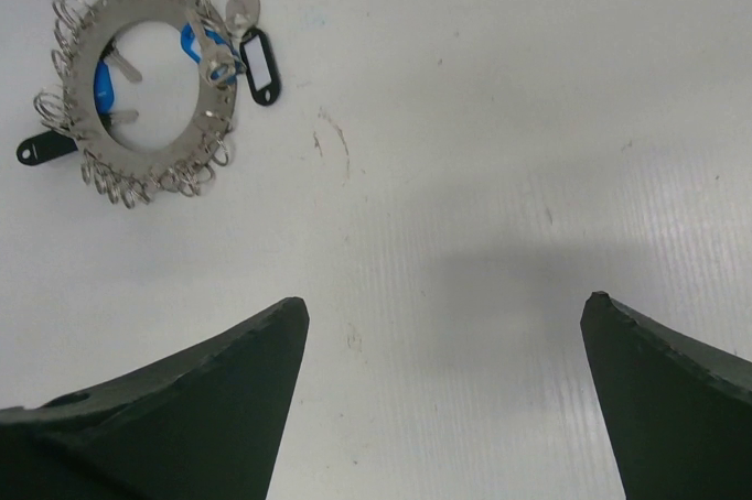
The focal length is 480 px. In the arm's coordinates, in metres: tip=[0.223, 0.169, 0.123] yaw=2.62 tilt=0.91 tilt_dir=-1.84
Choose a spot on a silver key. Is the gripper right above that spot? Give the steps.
Silver key: at (243, 6)
Where the gripper would land: (510, 277)
Gap right in the image ≈ -0.166 m
Gap up in the image ≈ 0.169 m
Image right, in the arm's axes = (cos(yaw), sin(yaw)) = (cos(2.62), sin(2.62)) = (-0.867, 0.498)
Image up, in the arm's axes = (-sin(yaw), cos(yaw)) = (-0.498, -0.867)
Move = gap right × image right + gap up × image up = -0.166 × (-0.867, 0.498) + 0.169 × (-0.498, -0.867) = (0.060, -0.229) m
Target = tip + move = (0.223, 0.169) + (0.060, -0.229) = (0.283, -0.060) m
Distance to move = √(0.060² + (-0.229)²) = 0.237 m
Lined up (within 0.02 m)? 0.237 ≥ 0.02, so no
